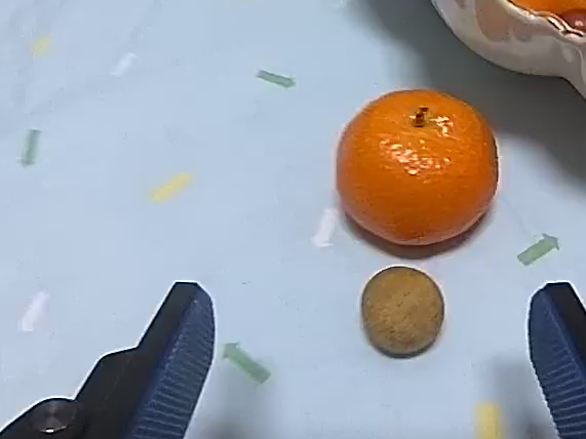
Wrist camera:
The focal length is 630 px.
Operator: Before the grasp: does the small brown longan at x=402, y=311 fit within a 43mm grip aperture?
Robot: Yes
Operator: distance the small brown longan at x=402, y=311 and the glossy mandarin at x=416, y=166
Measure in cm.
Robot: Approximately 4cm
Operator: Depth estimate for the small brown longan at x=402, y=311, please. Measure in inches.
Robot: Approximately 6in
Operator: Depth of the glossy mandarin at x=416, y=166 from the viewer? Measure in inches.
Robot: Approximately 6in
